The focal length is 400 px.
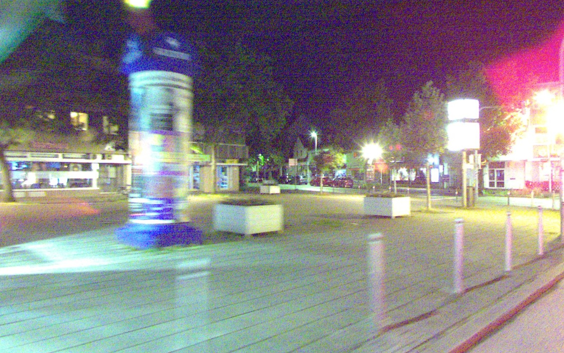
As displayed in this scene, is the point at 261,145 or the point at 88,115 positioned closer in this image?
the point at 88,115

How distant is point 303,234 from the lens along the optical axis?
9773 millimetres

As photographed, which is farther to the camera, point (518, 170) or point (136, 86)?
point (518, 170)

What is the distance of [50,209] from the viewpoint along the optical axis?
1633cm

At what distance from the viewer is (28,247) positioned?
289 inches

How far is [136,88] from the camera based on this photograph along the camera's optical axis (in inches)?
311

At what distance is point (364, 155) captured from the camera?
183 feet

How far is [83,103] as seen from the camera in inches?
913

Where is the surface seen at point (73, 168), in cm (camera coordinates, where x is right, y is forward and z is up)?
(-1552, 2866, 53)

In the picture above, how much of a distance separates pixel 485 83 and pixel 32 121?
3633 cm

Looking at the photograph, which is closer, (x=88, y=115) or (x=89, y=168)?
(x=88, y=115)

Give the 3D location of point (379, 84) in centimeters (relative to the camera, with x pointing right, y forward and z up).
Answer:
(1256, 5453, 1159)

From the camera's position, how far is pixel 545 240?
32.1 ft

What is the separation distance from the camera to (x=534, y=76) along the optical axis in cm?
3867

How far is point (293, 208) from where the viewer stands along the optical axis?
1840cm

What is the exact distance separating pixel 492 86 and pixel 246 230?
39273 millimetres

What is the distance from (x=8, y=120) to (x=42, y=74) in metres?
2.95

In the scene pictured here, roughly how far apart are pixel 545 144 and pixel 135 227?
143 feet

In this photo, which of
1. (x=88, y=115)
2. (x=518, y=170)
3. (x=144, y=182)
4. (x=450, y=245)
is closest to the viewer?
(x=144, y=182)

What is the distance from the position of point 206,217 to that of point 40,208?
8.54m

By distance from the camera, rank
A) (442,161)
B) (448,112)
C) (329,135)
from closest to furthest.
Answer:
(448,112), (442,161), (329,135)

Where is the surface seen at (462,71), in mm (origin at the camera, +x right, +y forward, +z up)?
(17470, 41579, 9851)

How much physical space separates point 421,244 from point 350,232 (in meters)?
1.97
